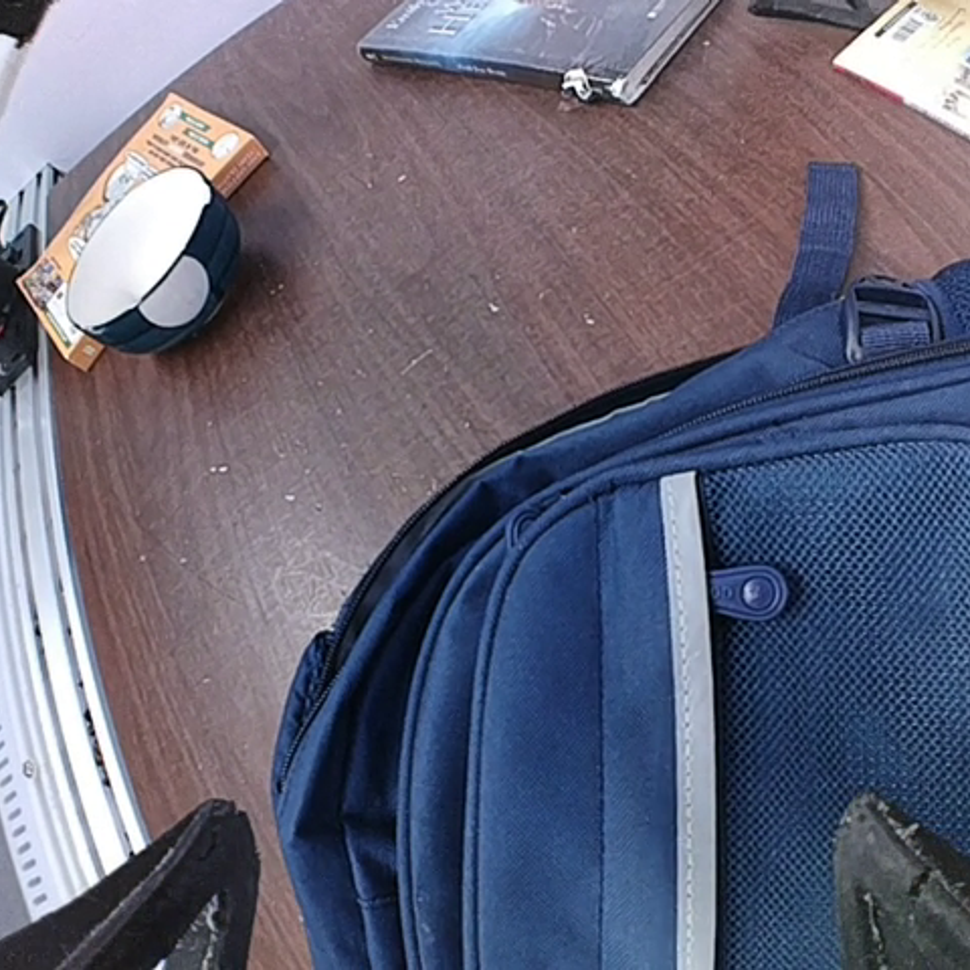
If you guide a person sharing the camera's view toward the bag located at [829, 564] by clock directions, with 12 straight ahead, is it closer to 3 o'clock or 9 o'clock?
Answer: 3 o'clock
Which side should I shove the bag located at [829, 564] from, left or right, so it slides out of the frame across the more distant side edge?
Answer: right
